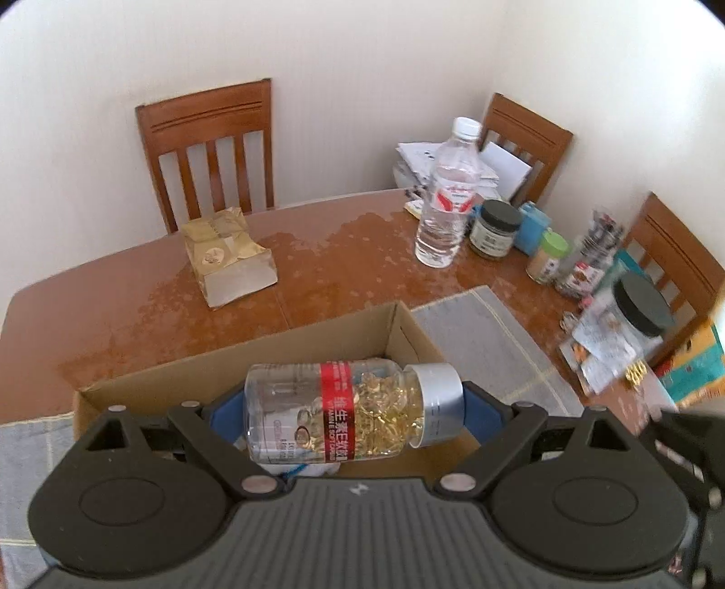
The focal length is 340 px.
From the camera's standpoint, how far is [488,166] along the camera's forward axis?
3.642ft

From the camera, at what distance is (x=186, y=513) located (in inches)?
1.85

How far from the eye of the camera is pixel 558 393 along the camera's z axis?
0.355 meters

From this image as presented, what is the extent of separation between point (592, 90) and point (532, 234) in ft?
2.448

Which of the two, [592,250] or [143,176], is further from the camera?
[143,176]

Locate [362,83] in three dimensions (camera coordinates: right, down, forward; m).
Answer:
(0.013, -0.699, 0.902)

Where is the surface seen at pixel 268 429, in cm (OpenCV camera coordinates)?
(-3.1, 4.3, 10.9)

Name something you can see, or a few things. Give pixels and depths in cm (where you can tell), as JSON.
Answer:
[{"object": "open cardboard box", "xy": [317, 340], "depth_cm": 27.3}, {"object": "big black-lidded jar", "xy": [634, 317], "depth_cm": 27.2}, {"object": "water bottle", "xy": [446, 199]}, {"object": "clear capsule bottle", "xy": [349, 414]}, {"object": "gold paper bag", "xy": [226, 258], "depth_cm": 37.2}]

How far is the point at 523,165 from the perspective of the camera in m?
1.024

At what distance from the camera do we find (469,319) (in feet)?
1.383

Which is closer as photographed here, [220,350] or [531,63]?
[220,350]

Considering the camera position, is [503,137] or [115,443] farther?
[503,137]

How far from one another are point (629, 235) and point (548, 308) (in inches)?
25.27

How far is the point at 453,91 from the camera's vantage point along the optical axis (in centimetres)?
105.1

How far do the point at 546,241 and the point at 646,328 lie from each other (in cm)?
22.7

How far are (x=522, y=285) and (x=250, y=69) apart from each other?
2.818 ft

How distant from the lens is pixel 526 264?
1.718 feet

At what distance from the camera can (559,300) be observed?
0.475 metres
